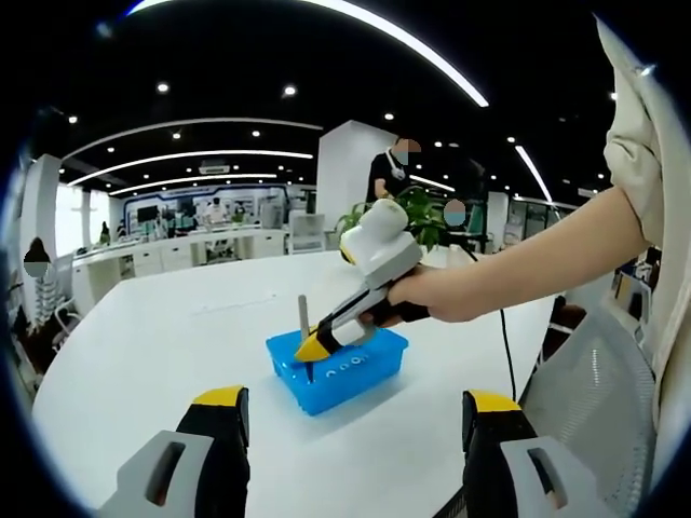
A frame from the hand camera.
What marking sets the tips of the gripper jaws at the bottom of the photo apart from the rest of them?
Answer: The tips are coloured yellow, in contrast to the black and grey parts.
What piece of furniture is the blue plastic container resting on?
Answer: Table
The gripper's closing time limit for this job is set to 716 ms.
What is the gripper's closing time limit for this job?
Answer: The gripper's closing time limit is 716 ms.
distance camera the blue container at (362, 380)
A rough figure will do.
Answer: 267 millimetres
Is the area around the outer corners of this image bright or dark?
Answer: Dark
